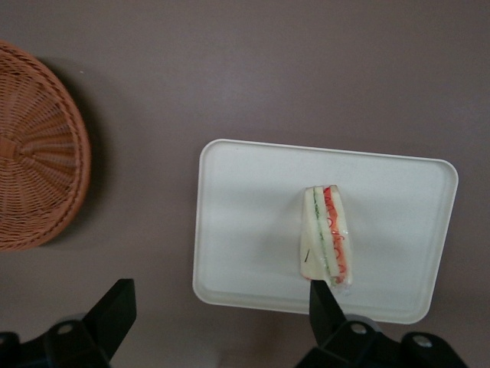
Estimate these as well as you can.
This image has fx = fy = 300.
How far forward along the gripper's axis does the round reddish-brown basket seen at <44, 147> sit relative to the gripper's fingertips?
Close to 29.2 centimeters.
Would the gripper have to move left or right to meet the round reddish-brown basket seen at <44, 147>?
I'm going with left.
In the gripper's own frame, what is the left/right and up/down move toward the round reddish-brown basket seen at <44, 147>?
You'd move 28.7 centimeters to the left and 6.5 centimeters up.
